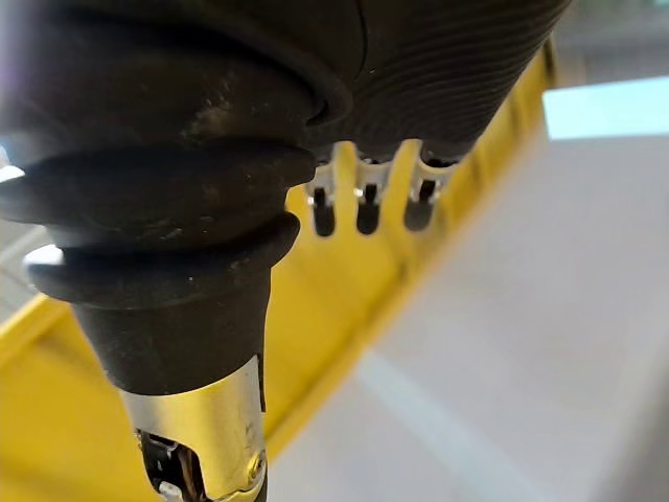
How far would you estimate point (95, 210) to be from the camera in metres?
0.049

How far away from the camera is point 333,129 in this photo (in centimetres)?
8.5

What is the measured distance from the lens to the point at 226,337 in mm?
72

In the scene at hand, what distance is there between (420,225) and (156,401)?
15.1 centimetres

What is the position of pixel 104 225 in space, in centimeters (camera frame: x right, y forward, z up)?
(-3.6, 5.1, 0.6)

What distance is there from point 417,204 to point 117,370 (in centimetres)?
13.9

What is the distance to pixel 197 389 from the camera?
77mm

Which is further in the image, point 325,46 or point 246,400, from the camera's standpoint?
point 246,400

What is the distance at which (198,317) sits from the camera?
0.217ft

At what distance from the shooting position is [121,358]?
0.228ft

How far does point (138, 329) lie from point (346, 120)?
0.227 ft

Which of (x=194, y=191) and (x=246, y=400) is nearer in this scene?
(x=194, y=191)

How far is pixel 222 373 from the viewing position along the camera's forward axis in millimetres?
78

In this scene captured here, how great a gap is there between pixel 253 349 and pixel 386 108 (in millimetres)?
69

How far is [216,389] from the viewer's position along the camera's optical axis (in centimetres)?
7.9

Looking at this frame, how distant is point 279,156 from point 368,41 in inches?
1.04

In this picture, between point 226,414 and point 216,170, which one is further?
point 226,414

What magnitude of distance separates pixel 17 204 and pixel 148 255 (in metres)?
0.020

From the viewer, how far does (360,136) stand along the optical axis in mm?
88

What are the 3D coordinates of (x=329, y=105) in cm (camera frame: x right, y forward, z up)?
(0.1, 6.5, 3.3)

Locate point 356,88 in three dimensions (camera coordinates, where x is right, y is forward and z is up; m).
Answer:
(0.007, 0.070, 0.039)
